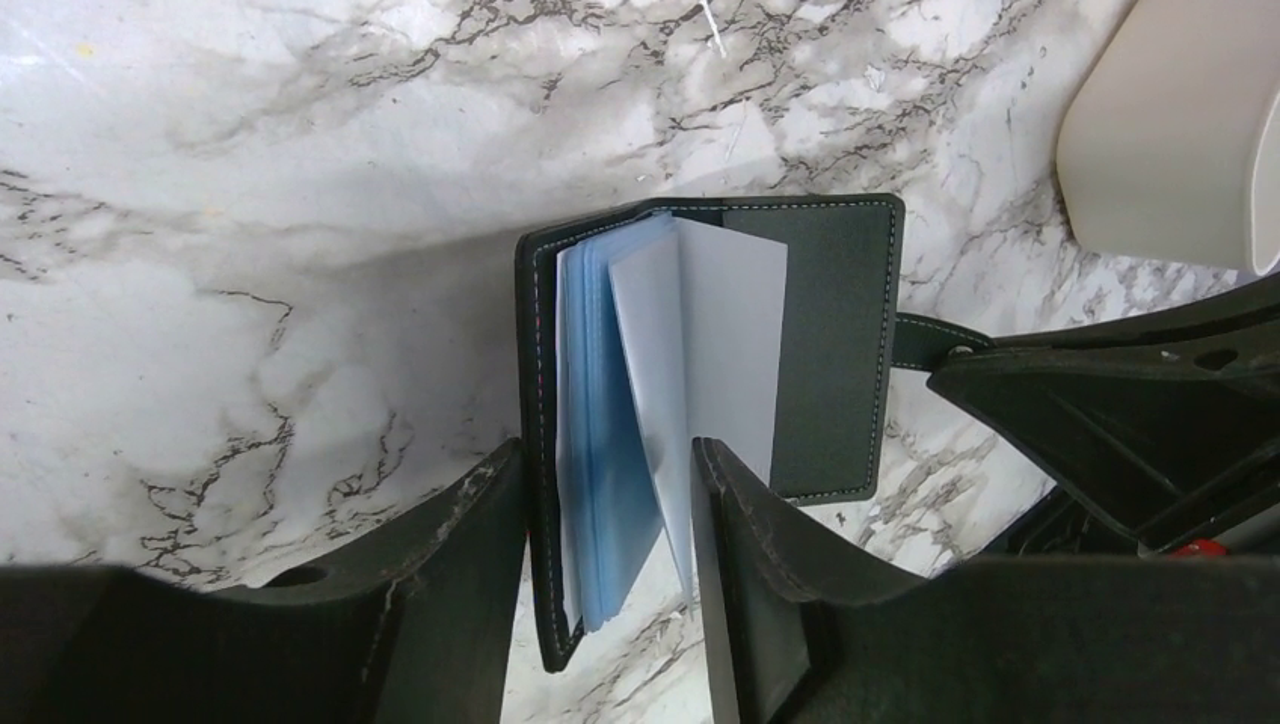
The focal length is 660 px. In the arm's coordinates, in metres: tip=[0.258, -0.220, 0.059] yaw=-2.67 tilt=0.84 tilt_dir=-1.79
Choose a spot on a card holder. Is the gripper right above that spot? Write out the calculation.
Card holder: at (838, 233)
Going straight down, the gripper lands at: (610, 450)
Error right in the image: about 0.086 m
Error up in the image: about 0.046 m
Image right, in the arm's axes = (cos(yaw), sin(yaw)) = (cos(-2.67), sin(-2.67)) = (-0.891, -0.454)
Image up, in the arm's axes = (-sin(yaw), cos(yaw)) = (0.454, -0.891)
Move = error right * image right + error up * image up = 0.086 * (-0.891, -0.454) + 0.046 * (0.454, -0.891) = (-0.056, -0.080) m
Goal = tip + move = (0.258, -0.220) + (-0.056, -0.080) = (0.202, -0.300) m
Length of the move = sqrt((-0.056)^2 + (-0.080)^2) = 0.098 m
Lined up (within 0.02 m)? 0.098 >= 0.02, so no
